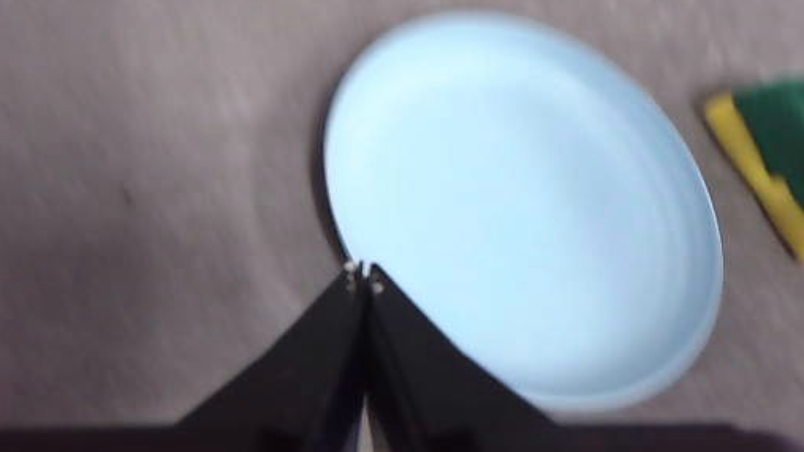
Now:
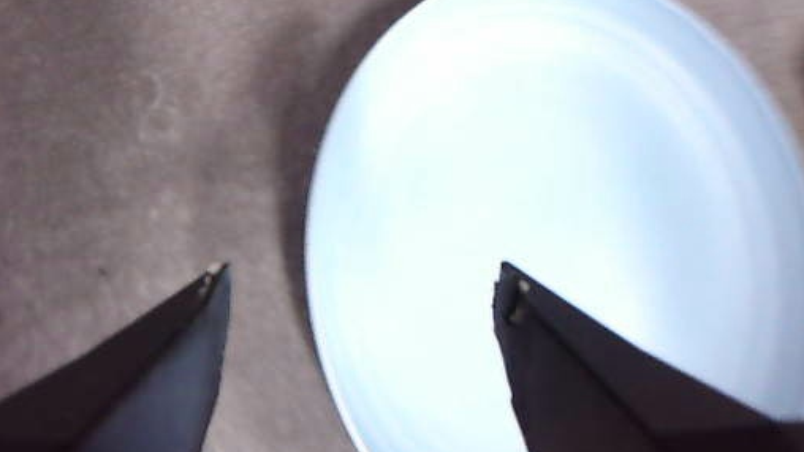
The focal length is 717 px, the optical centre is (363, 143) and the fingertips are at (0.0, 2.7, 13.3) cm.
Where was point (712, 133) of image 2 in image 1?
[622, 133]
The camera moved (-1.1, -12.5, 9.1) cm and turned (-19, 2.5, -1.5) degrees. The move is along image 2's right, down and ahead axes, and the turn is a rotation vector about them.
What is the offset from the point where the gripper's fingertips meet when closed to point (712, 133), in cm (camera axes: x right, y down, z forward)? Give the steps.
Same point in image 1: (622, 133)
Lens distortion: small
With the camera's turn undone = (622, 133) rotated by (19, -2.5, 1.5) degrees = (605, -106)
Shift in y = -106 - 133 = -239 px
Pixels from centre = -106 - 143 = -249 px
Depth = (focal length * move down - pixels from centre * move ahead) / shift = (717 * (-12.5) - (-249) * 9.1) / (-239) = (-8962.5 - (-2265.9)) / (-239) = -6696.6 / (-239) = 28.0 cm
Right of the camera = (x - centre x) * depth / focal length = (712 - 363) * 28.0 / 717 = 13.6 cm
Down from the camera = (y - centre y) * depth / focal length = (133 - 143) * 28.0 / 717 = -0.4 cm
Offset = (right, down, depth) - fingertips = (13.6, -0.4, 28.0) - (0.0, 2.7, 13.3) = (13.6, -3.1, 14.7) cm
If I closed now, would that point be between the fingertips? no
